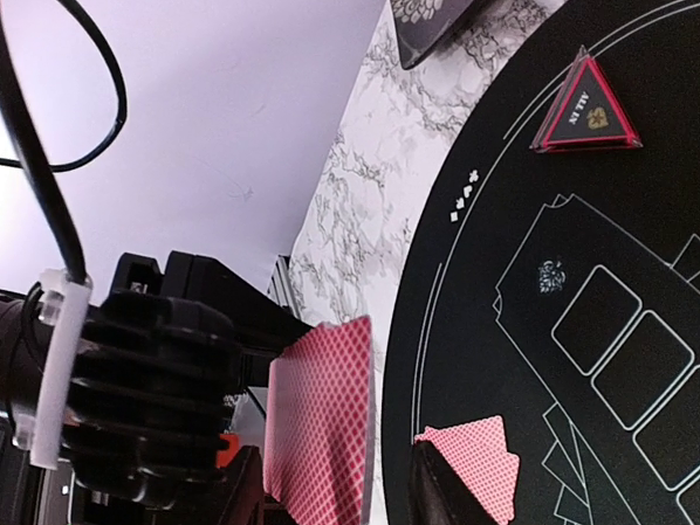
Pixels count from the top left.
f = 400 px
the spot at (414, 149) camera distance: 0.347 meters.
depth excess of the black triangular marker at (587, 109) over the spot at (300, 402): 0.049 meters.
the spot at (235, 359) or the spot at (562, 368) farther away: The spot at (562, 368).
the spot at (406, 306) depth from viewpoint: 0.320 meters.
direct distance the spot at (406, 306)–the black triangular marker at (587, 109): 0.200 meters.
further back: the spot at (134, 8) or the spot at (444, 211): The spot at (134, 8).
direct distance the spot at (235, 359)–the spot at (300, 402): 0.078 meters.
